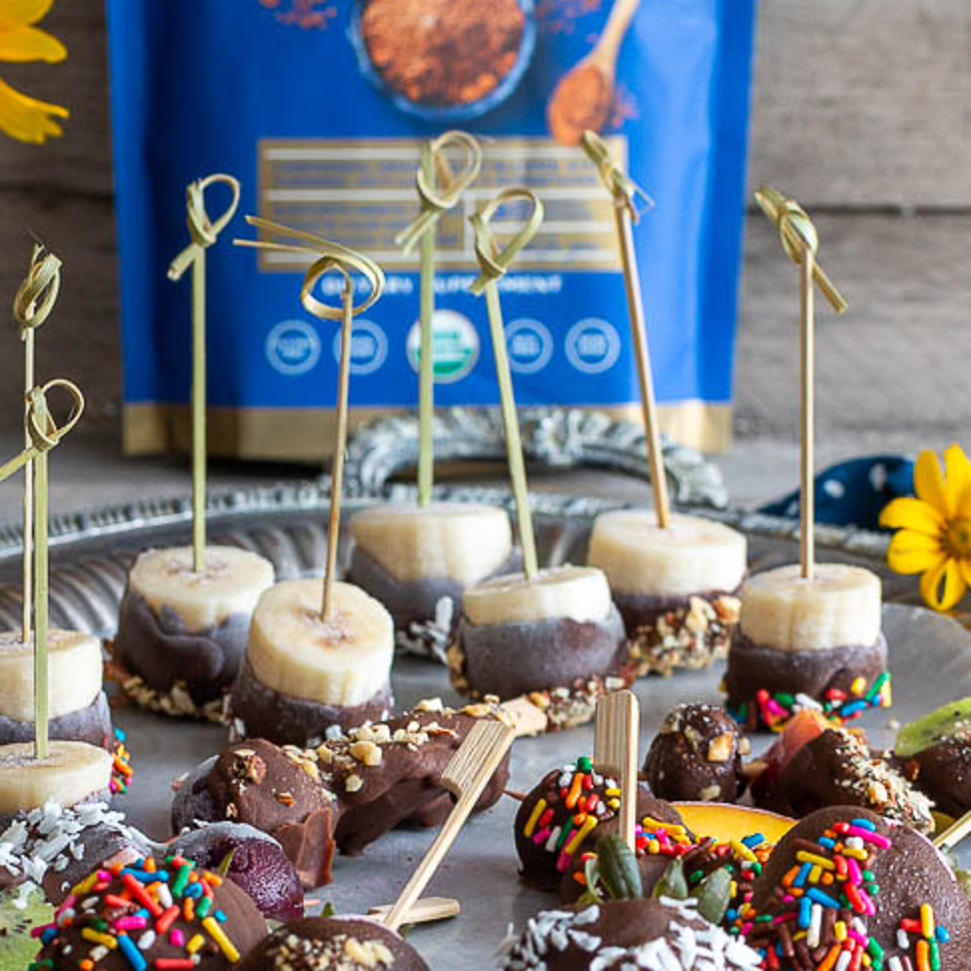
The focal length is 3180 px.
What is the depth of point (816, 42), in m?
0.82
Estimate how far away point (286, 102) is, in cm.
77.7
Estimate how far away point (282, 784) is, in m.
0.56
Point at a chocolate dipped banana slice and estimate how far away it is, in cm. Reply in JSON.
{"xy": [542, 642], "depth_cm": 62.8}
